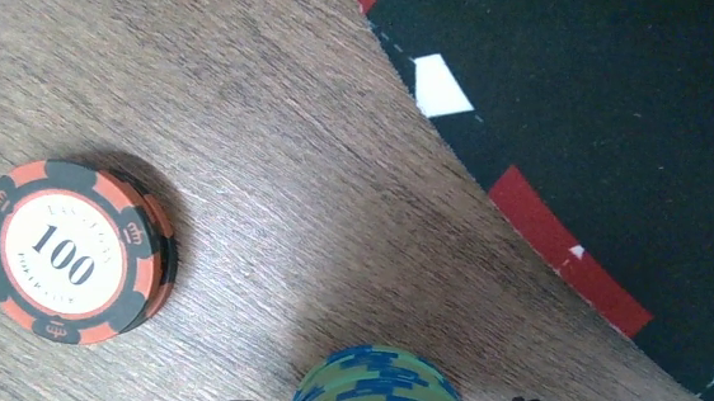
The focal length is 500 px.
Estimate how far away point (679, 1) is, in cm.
9.1
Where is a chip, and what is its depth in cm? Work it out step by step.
Pixel: (70, 263)
Opposite edges: (69, 163), (69, 343)
Size in the image = 343 − 163 = 180 px
Real size ≈ 3.9 cm
Depth = focal length × real size ÷ size in the image = 500 × 3.9 ÷ 180 = 10.8 cm
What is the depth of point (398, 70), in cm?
9.8
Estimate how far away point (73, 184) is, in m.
0.100
